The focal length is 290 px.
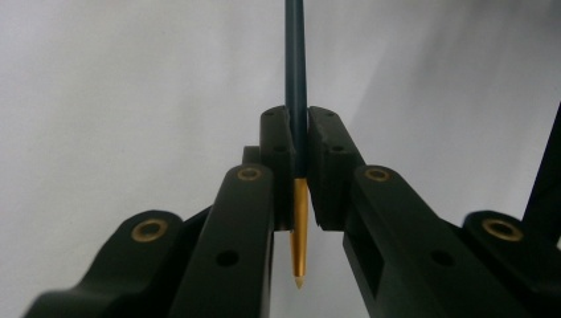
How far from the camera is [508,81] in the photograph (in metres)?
0.194

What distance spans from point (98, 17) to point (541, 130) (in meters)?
0.286

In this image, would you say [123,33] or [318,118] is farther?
[123,33]

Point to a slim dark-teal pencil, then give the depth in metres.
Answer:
(295, 80), 0.093 metres

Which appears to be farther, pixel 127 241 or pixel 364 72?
pixel 364 72

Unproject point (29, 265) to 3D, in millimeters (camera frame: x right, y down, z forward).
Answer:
(-121, 51, 137)

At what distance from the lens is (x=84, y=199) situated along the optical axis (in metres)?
0.145

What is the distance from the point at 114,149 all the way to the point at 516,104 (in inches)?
9.94

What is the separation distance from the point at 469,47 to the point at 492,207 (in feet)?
0.354

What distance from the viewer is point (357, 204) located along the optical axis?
0.240 ft

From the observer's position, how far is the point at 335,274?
155 mm

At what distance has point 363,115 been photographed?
0.571 ft

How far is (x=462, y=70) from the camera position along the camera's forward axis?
0.190 metres

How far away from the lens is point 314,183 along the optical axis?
0.292ft

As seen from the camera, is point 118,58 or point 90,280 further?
point 118,58

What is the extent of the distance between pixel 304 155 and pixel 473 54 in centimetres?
17.1

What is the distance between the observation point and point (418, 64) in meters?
0.186

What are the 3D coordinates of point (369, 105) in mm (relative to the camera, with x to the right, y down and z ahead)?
(55, -33, 176)
